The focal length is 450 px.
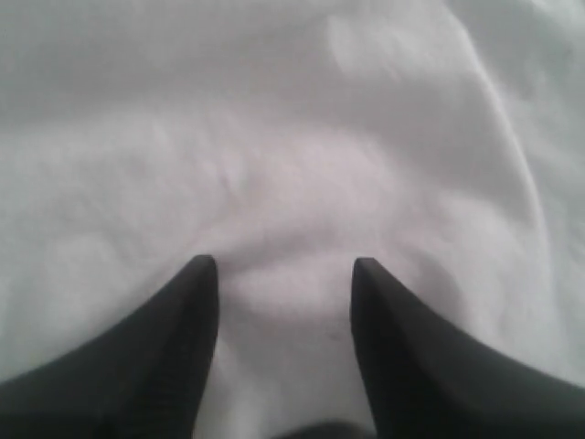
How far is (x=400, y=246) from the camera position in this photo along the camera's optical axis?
0.497 ft

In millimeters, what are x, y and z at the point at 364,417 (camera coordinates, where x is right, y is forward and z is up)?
(23, 144, -69)

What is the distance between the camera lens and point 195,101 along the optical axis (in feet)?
0.44

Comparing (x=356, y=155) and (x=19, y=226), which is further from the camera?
(x=356, y=155)

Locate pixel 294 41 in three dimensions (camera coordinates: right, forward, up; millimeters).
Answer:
(1, 143, 50)

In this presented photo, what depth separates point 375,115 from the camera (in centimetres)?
15.1

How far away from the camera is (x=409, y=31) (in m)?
0.16

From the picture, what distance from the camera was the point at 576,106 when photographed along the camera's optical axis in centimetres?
17.9

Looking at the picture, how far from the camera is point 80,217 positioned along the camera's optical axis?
12.1 centimetres

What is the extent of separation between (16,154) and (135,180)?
0.03 m

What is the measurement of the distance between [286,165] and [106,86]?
0.06 metres

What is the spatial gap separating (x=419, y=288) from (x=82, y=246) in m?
0.11

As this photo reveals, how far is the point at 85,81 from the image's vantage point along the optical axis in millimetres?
124

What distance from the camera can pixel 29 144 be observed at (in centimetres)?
11.8

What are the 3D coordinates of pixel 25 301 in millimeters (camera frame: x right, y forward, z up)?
(-68, 116, -26)

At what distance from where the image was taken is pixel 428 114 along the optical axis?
0.16 meters

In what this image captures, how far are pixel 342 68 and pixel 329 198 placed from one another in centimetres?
4.3

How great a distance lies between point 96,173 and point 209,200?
0.03 metres

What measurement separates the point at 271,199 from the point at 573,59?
13.6cm
